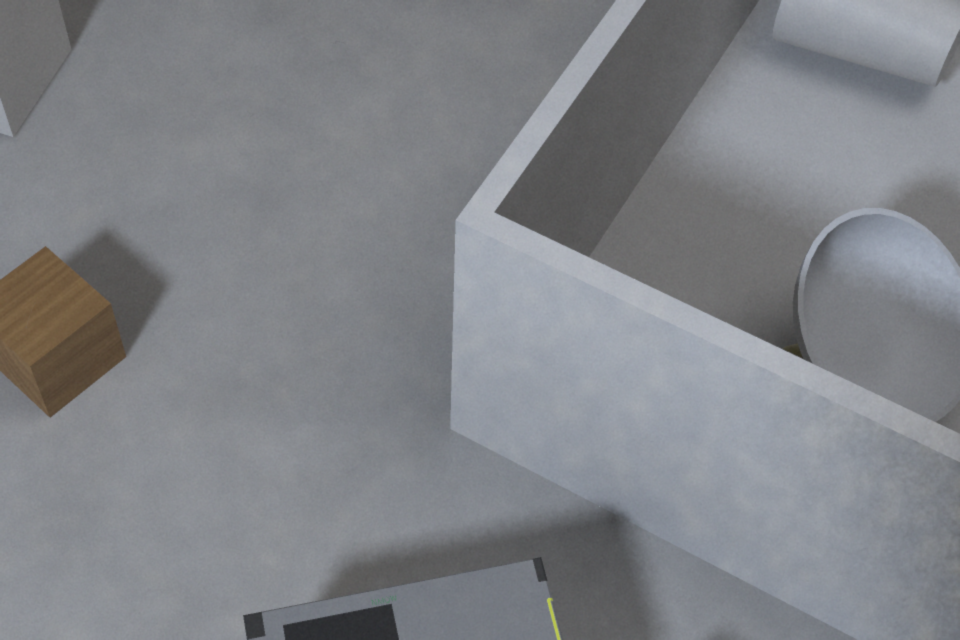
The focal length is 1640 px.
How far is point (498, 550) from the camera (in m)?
0.761
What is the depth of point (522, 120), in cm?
90.2
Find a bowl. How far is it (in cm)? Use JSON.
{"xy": [883, 309], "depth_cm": 78.9}
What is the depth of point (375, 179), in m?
0.877
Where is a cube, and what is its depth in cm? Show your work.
Pixel: (54, 332)
Opposite edges: (6, 275), (92, 383)
Size in the image = √((92 - 6)² + (383 - 275)²) = 138 px
Physical size ≈ 6.6 cm
Depth = focal length · physical size / size in the image = 1640 · 6.6 / 138 = 78.4 cm
